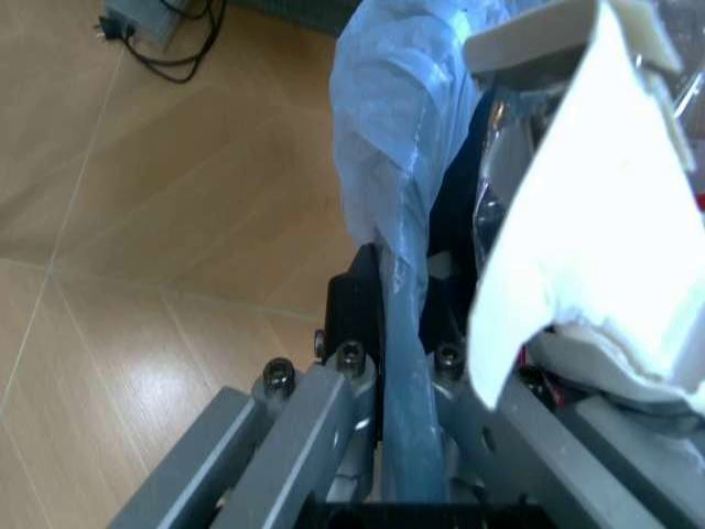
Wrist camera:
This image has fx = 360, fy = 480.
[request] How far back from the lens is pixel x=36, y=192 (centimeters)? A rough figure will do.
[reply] Roughly 72 centimeters.
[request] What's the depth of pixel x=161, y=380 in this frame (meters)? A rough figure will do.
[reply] It's about 0.68 meters away.
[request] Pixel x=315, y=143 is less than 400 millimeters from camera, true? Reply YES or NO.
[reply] NO
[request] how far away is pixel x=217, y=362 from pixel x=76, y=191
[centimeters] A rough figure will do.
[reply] Somewhere around 40 centimeters.
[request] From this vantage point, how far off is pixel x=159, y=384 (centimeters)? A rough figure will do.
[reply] Approximately 68 centimeters.
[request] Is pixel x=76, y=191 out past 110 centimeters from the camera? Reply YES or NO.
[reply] NO
